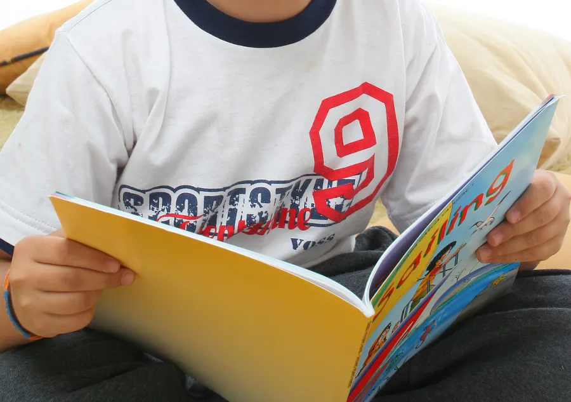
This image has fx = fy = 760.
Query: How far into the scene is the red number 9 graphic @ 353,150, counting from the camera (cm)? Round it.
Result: Approximately 61 centimetres.
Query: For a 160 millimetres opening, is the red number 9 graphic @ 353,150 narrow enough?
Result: Yes.
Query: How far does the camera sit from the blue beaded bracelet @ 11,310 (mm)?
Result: Approximately 511 millimetres.
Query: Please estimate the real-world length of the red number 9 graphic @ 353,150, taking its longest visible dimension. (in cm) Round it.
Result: Approximately 12 centimetres.
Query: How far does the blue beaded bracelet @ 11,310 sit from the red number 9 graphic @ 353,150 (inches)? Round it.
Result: Approximately 11 inches.
